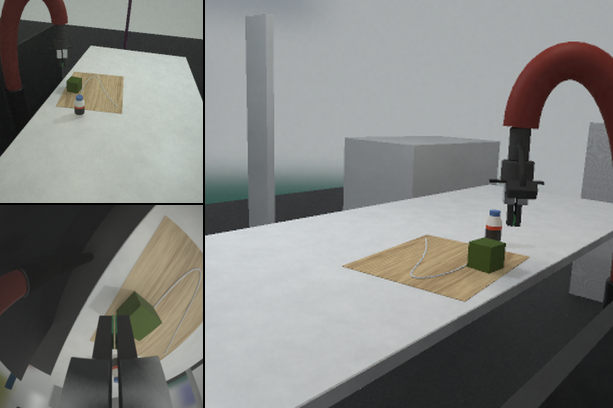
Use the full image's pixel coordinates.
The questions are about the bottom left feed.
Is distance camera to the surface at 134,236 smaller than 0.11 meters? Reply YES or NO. NO
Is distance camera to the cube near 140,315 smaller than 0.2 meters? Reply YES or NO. YES
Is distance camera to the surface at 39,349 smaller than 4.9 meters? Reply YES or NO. YES
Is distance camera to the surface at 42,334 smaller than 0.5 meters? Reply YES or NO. NO
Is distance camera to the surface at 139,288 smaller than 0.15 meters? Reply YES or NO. NO
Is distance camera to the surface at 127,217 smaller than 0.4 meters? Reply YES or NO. NO
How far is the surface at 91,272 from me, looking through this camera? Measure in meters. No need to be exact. The camera is 1.00 meters from the surface at 91,272.
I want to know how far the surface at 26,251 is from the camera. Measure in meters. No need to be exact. About 0.25 meters from the camera.
